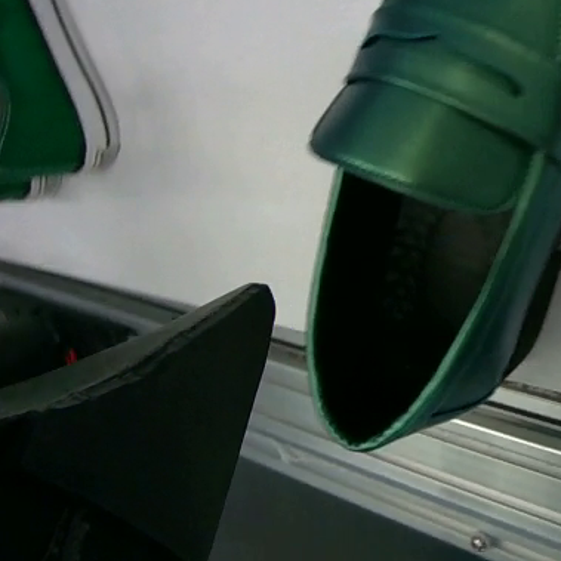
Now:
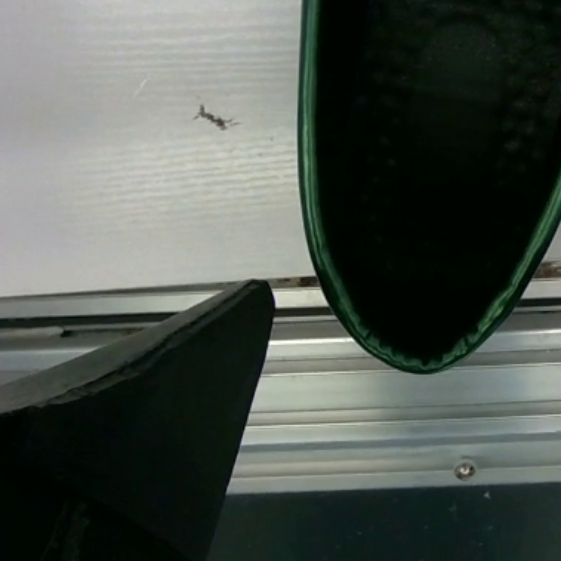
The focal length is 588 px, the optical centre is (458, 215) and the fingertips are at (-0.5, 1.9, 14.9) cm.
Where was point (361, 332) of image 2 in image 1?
[321, 413]
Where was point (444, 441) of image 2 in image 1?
[466, 512]
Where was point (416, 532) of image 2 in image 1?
out of view
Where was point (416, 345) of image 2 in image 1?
[354, 430]
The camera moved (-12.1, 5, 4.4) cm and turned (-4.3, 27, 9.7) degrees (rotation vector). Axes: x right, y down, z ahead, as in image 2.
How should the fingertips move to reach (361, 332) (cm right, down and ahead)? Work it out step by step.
Same point in image 1: (321, 413)
Lens distortion: small
Corrected for the turn = (321, 413) rotated by (4.3, -27, -9.7) degrees = (19, 458)
Disparity in x = 19 - 361 = -342 px
Pixels from centre = 19 - 458 = -439 px
Depth = (focal length · move right - pixels from centre · move ahead) / disparity = (588 · (-12.1) - (-439) · 4.4) / (-342) = (-7114.8 - (-1931.6)) / (-342) = -5183.2 / (-342) = 15.2 cm
Right of the camera = (x - centre x) · depth / focal length = (361 - 458) · 15.2 / 588 = -2.5 cm
Down from the camera = (y - centre y) · depth / focal length = (332 - 215) · 15.2 / 588 = 3.0 cm
Offset = (right, down, depth) - fingertips = (-2.5, 3.0, 15.2) - (-0.5, 1.9, 14.9) = (-2.0, 1.1, 0.3) cm
Would the fingertips close on that exact spot? yes
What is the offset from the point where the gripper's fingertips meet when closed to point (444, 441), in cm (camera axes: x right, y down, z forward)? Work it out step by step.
Same point in image 1: (466, 512)
Lens distortion: small
Corrected for the turn = (466, 512) rotated by (4.3, -27, -9.7) degrees = (228, 500)
Disparity in x = 228 - 444 = -216 px
Pixels from centre = 228 - 458 = -230 px
Depth = (focal length · move right - pixels from centre · move ahead) / disparity = (588 · (-12.1) - (-230) · 4.4) / (-216) = (-7114.8 - (-1012)) / (-216) = -6102.8 / (-216) = 28.3 cm
Right of the camera = (x - centre x) · depth / focal length = (444 - 458) · 28.3 / 588 = -0.7 cm
Down from the camera = (y - centre y) · depth / focal length = (441 - 215) · 28.3 / 588 = 10.9 cm
Offset = (right, down, depth) - fingertips = (-0.7, 10.9, 28.3) - (-0.5, 1.9, 14.9) = (-0.2, 9.0, 13.4) cm
Would the fingertips close on that exact spot? no
